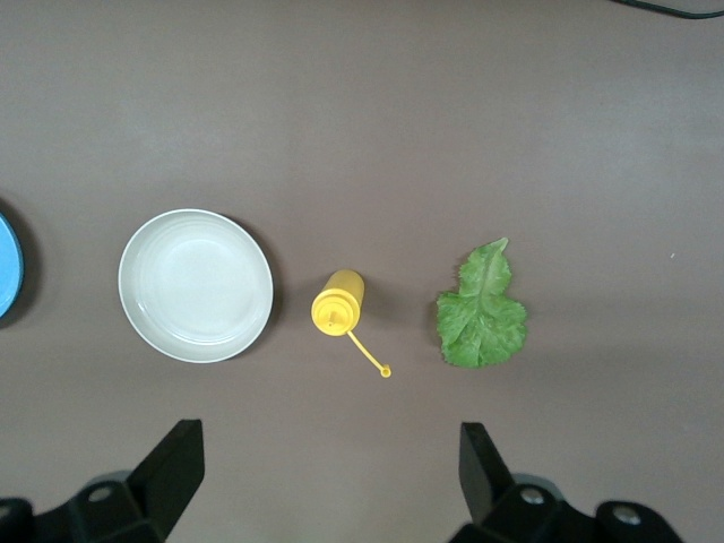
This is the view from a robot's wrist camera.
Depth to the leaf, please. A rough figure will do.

approximately 55 cm

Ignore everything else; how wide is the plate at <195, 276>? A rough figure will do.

approximately 19 cm

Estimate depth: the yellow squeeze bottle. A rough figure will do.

approximately 42 cm

